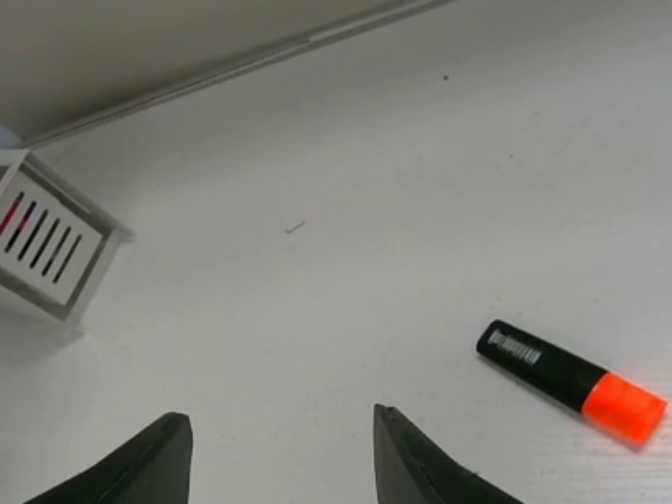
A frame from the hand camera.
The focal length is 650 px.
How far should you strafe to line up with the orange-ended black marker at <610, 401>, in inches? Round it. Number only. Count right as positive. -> 6
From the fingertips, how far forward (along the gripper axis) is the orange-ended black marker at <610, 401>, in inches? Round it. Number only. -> 4
